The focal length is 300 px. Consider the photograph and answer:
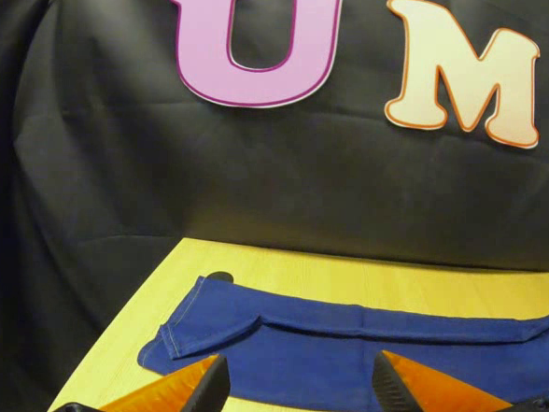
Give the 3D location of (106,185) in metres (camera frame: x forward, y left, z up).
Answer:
(0.584, 0.368, 0.059)

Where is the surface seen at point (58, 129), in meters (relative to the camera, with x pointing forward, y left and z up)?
(0.505, 0.470, 0.201)

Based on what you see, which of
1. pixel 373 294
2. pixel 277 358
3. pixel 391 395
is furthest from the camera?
pixel 373 294

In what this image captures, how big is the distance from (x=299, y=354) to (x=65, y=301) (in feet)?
2.14

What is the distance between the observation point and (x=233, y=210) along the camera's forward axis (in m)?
0.58

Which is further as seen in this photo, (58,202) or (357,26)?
(58,202)

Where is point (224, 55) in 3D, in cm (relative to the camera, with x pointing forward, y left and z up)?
(42.8, 8.6, 28.0)

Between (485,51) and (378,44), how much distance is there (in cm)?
19.5

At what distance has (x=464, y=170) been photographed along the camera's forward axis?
0.46 m

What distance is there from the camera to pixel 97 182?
579 mm

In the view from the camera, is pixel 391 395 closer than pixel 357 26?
Yes

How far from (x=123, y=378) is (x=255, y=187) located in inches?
16.56

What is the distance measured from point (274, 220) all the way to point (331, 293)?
0.19m

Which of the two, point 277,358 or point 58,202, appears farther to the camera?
point 58,202

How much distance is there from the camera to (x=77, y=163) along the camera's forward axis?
552 millimetres

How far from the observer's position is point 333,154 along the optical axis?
49.0 cm

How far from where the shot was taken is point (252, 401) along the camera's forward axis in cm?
27.0

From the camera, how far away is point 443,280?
0.52m

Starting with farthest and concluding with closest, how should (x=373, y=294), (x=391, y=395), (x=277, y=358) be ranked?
(x=373, y=294) → (x=277, y=358) → (x=391, y=395)

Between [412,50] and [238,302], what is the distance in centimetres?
53.9

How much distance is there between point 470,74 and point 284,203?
43.2cm

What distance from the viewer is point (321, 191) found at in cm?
52.9

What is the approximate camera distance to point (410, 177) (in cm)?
48.8
